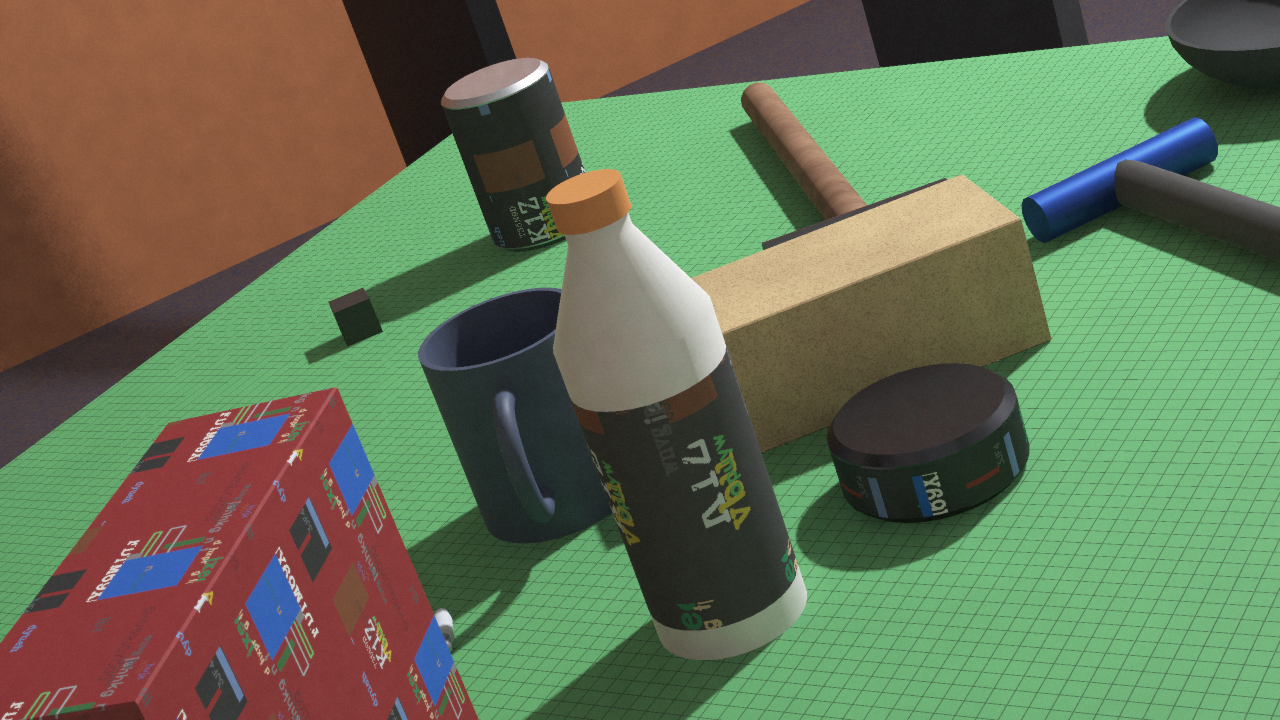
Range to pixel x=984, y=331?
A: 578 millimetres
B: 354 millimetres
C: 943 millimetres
C: 943 millimetres
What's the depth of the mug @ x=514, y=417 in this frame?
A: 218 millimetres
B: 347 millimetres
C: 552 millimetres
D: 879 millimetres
D: 879 millimetres
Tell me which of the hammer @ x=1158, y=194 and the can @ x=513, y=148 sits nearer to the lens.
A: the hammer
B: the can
A: the hammer
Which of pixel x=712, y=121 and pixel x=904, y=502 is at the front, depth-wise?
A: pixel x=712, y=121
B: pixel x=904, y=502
B: pixel x=904, y=502
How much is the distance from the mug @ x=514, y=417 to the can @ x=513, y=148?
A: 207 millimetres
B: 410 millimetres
B: 410 millimetres
